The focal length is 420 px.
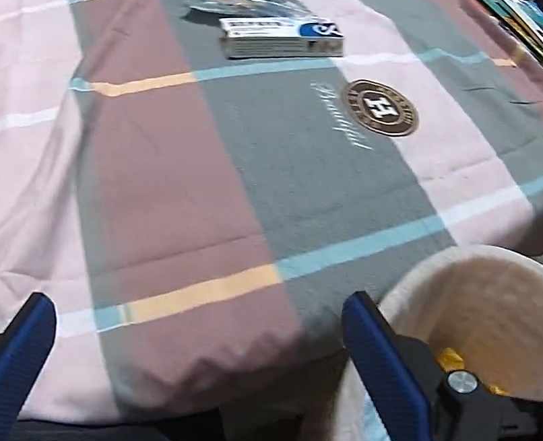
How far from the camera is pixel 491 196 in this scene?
0.36 m

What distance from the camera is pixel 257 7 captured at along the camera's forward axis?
408 mm

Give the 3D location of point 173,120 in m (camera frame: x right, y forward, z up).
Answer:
(-0.082, 0.335, 0.084)

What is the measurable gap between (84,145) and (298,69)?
0.23 metres

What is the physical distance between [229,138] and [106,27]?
0.687 ft

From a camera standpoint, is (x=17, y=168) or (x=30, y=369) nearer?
(x=30, y=369)

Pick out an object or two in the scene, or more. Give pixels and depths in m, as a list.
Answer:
- white bin (504, 294): 0.337 m
- checked tablecloth (147, 159): 0.306 m

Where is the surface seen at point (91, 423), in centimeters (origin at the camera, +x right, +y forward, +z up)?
(-10.1, 20.9, -12.5)

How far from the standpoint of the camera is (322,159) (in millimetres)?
343

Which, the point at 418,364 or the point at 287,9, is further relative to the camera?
the point at 287,9

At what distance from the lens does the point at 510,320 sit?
35.3cm

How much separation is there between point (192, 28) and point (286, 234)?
266mm

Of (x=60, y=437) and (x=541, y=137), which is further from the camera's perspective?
(x=541, y=137)

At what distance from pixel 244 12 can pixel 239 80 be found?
0.10 m

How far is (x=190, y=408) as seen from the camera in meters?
0.25

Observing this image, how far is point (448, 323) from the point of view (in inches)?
14.45

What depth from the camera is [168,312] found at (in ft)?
0.81

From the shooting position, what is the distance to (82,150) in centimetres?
29.7
